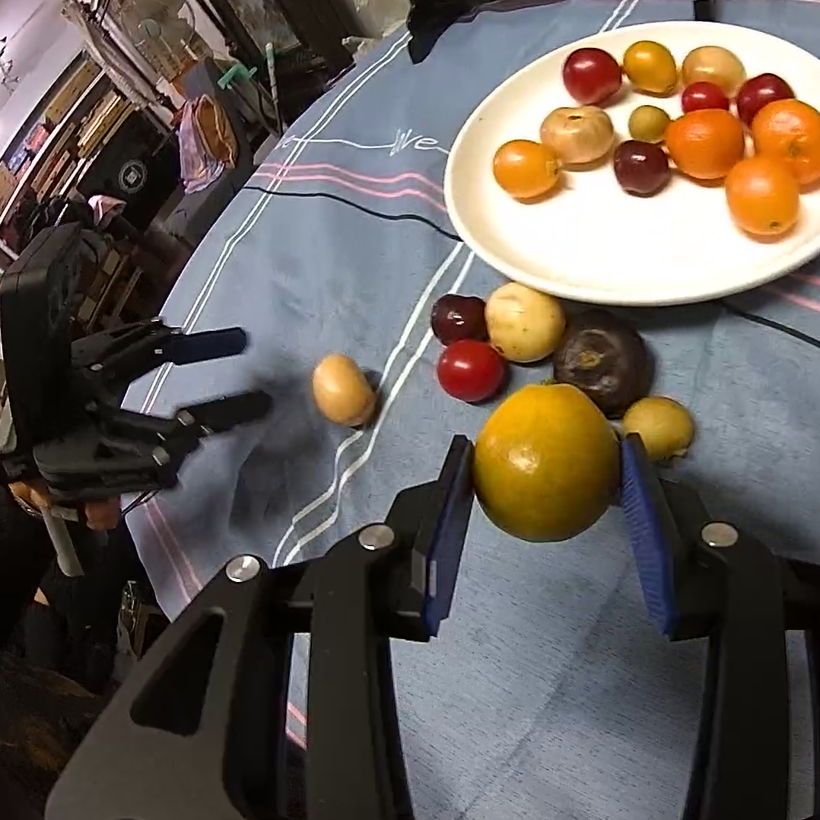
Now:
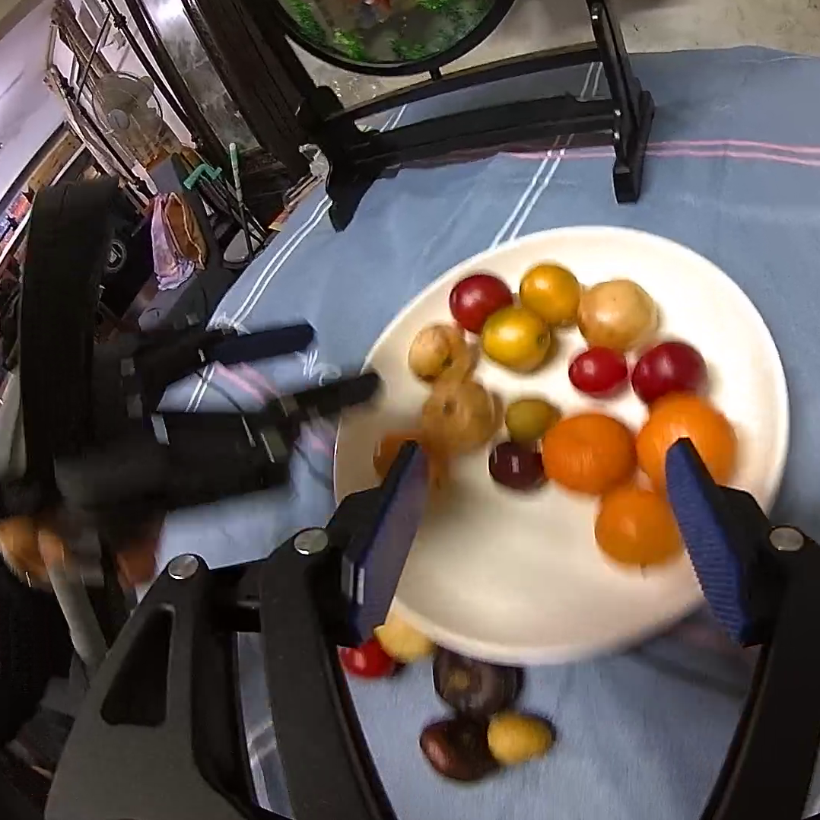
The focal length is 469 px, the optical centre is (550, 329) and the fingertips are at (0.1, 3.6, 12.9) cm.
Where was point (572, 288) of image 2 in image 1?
[670, 60]
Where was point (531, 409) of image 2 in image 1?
[650, 111]
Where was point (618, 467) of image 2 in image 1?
[736, 146]
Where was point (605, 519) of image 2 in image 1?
[734, 184]
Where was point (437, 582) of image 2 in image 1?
[559, 256]
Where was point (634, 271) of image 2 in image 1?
[725, 45]
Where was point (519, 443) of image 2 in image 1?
[640, 142]
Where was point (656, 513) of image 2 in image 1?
[781, 174]
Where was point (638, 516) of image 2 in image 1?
[767, 174]
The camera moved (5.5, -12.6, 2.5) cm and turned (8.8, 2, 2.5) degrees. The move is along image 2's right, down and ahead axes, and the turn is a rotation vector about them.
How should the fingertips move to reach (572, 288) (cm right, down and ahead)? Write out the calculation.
Match in image 1: (670, 60)
Lens distortion: too large to triangulate
Depth by eye ~ 27.9 cm
Right of the camera = (x - centre x) * depth / focal length = (572 - 550) * 27.9 / 469 = 1.3 cm
Down from the camera = (y - centre y) * depth / focal length = (288 - 329) * 27.9 / 469 = -2.4 cm
Offset = (right, down, depth) - fingertips = (1.3, -2.4, 27.9) - (0.1, 3.6, 12.9) = (1.2, -6.0, 15.0) cm
Between the fingers? no
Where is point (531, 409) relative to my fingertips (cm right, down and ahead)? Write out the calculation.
Match in image 1: (650, 111)
Lens distortion: too large to triangulate
Depth by eye ~ 24.4 cm
Right of the camera = (x - centre x) * depth / focal length = (531 - 550) * 24.4 / 469 = -1.0 cm
Down from the camera = (y - centre y) * depth / focal length = (409 - 329) * 24.4 / 469 = 4.2 cm
Offset = (right, down, depth) - fingertips = (-1.0, 4.2, 24.4) - (0.1, 3.6, 12.9) = (-1.1, 0.6, 11.5) cm
Between the fingers? no
